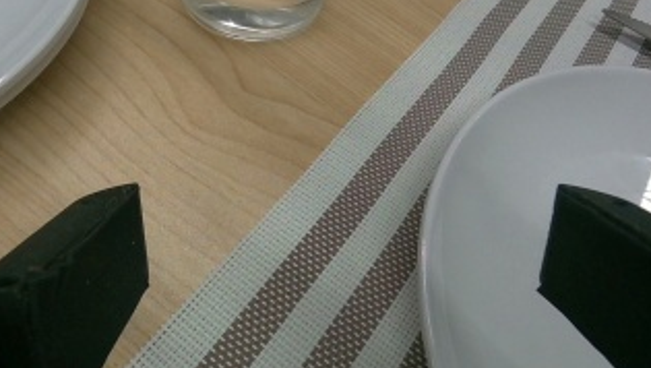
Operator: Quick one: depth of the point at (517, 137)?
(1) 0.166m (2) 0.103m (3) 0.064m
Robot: 1
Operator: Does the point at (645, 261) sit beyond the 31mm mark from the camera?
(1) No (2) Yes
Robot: 2
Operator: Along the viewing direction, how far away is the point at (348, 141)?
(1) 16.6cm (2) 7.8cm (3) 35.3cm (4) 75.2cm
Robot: 1
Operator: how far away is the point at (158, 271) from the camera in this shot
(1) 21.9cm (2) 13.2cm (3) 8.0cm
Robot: 2
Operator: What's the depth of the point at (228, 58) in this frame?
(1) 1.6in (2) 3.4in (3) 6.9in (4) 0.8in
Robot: 3
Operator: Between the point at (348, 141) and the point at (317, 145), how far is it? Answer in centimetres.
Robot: 1.2cm.
